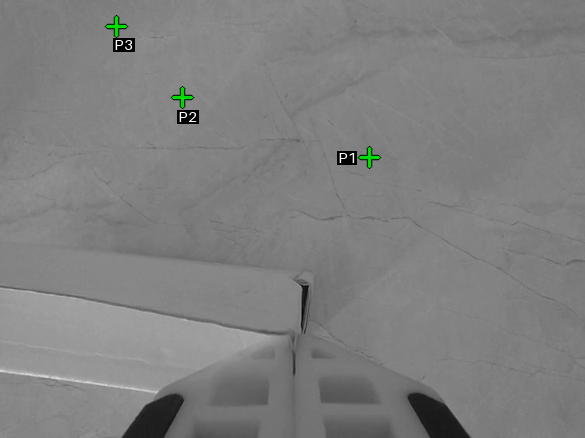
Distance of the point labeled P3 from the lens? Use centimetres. 25.5 cm
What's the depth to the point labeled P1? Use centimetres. 22.1 cm
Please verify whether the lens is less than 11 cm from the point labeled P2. Nope
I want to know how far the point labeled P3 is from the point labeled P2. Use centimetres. 7.7 cm
